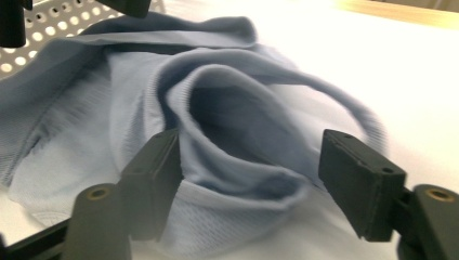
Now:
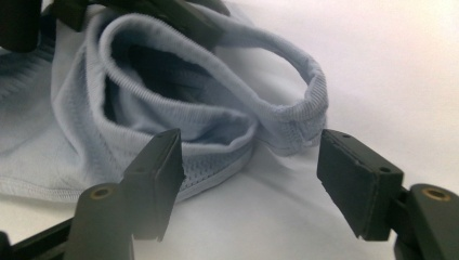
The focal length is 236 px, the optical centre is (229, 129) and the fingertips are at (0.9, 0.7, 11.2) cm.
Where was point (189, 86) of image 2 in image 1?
[234, 128]
